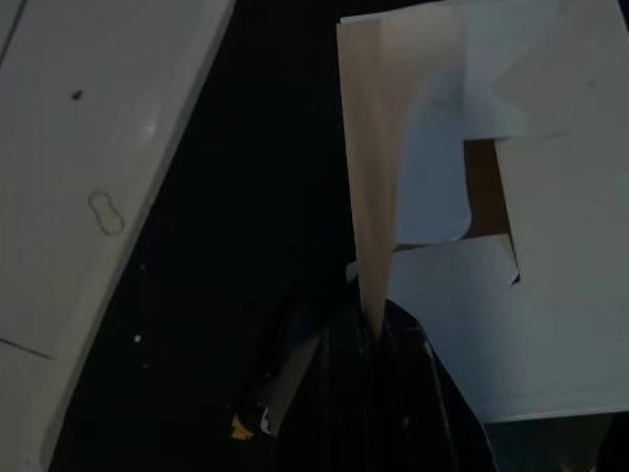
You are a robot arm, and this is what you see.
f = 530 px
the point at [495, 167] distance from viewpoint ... 125 millimetres
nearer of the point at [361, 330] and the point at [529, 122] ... The point at [361, 330]
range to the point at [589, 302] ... 117 millimetres
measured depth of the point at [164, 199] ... 619 millimetres
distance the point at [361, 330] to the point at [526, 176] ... 63 millimetres
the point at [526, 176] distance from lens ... 125 millimetres
